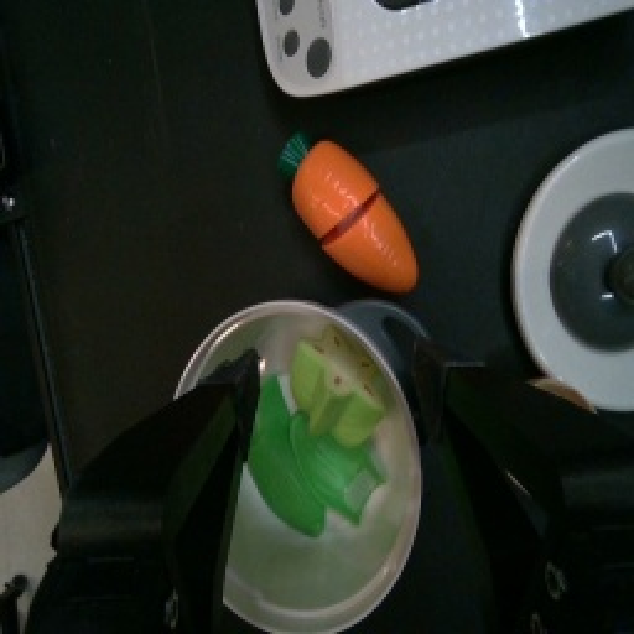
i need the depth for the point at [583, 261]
Somewhere near 21 cm.
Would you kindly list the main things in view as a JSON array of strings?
["toy carrot", "round metallic container", "green toy food pieces", "round white object with a grey centre and dark knob", "white object with grey circles", "black gripper fingers"]
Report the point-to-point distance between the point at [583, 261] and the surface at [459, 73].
About 11 cm apart.
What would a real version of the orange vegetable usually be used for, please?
A real carrot is normally used as food, eaten raw or cooked.
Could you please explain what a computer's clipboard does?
It temporarily holds copied or cut content so that it can be pasted somewhere else.
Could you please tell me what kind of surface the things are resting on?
A flat black surface
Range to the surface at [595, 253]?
The depth is 21 cm.
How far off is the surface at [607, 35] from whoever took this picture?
Looks like 21 cm.
